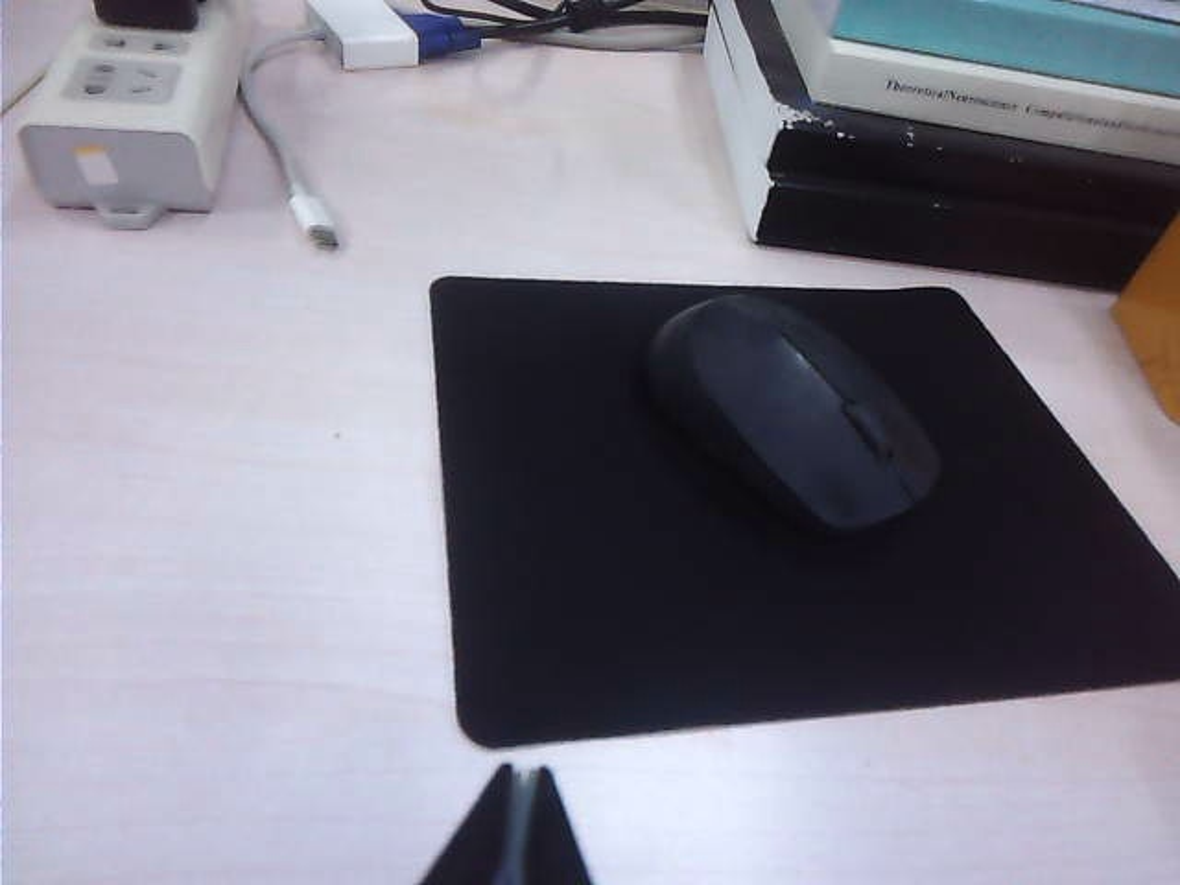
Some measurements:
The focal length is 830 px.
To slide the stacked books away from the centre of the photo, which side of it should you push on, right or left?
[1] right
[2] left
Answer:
[2] left
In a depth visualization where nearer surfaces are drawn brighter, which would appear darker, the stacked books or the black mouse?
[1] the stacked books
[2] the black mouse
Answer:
[1] the stacked books
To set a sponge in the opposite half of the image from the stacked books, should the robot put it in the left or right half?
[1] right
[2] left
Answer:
[2] left
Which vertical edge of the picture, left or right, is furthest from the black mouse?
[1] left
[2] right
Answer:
[1] left
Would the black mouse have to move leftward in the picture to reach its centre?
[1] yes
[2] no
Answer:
[1] yes
